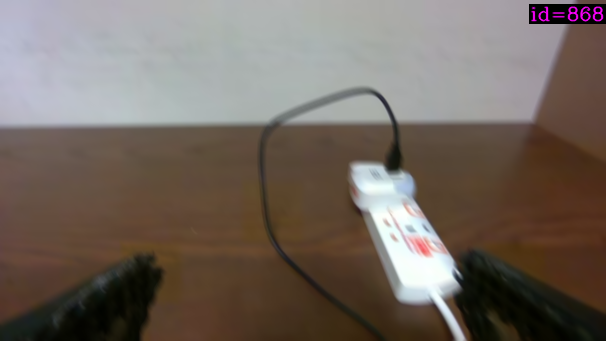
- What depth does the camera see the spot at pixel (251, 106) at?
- It's about 23.6 inches away.
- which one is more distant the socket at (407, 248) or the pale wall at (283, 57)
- The pale wall, by depth.
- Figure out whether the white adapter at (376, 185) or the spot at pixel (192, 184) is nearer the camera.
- That's the white adapter at (376, 185).
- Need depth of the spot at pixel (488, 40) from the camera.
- Close to 22.3 inches.
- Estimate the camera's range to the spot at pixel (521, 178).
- Roughly 17.6 inches.
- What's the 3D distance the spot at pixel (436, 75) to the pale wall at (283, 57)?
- Around 11.7 inches.
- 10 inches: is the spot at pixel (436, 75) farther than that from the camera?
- Yep
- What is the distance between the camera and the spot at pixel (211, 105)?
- Approximately 23.4 inches.
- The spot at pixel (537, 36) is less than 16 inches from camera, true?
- Nope
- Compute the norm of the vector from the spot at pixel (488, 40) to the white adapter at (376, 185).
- That's roughly 17.1 inches.
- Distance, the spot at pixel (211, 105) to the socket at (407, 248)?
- It comes to 17.7 inches.
